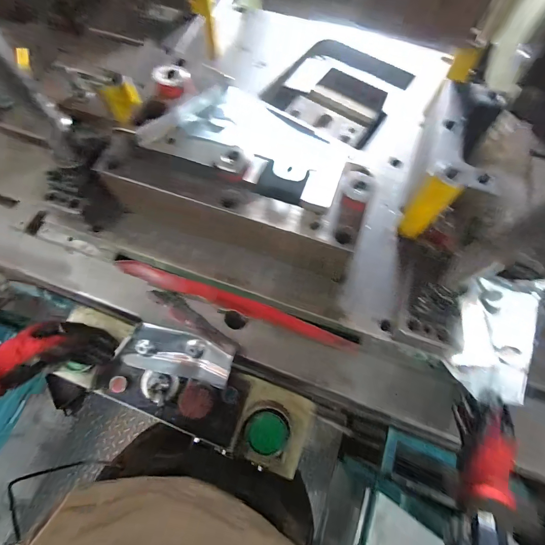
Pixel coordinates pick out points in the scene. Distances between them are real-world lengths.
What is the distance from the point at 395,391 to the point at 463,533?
230 millimetres

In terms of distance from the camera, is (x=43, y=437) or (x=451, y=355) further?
(x=43, y=437)

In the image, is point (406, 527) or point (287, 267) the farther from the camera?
point (406, 527)

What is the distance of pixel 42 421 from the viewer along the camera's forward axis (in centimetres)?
140.3

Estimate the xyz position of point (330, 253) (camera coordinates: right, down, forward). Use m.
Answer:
(0.085, -0.029, 0.462)

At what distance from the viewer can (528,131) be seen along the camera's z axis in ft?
2.404

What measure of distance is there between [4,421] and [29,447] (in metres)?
0.662

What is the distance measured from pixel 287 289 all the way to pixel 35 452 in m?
1.588

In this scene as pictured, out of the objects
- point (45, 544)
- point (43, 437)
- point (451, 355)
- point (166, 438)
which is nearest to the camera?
point (45, 544)

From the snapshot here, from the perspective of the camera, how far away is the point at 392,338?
1.526ft

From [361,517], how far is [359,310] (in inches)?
29.27

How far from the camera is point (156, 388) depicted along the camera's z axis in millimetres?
563

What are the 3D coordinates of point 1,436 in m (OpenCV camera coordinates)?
(-0.777, 0.470, 0.908)

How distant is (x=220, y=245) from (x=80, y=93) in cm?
60.4

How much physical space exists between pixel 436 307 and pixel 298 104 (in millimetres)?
519

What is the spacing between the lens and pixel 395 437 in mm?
920

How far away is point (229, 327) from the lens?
1.962ft

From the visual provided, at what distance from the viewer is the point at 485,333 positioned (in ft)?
1.700

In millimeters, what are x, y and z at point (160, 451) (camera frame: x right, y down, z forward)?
(-210, 337, 597)

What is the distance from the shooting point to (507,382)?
0.501 metres

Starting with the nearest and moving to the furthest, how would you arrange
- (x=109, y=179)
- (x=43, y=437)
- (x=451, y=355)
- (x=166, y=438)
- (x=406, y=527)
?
(x=109, y=179) → (x=451, y=355) → (x=166, y=438) → (x=406, y=527) → (x=43, y=437)

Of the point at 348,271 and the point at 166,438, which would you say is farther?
the point at 166,438

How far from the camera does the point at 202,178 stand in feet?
1.429
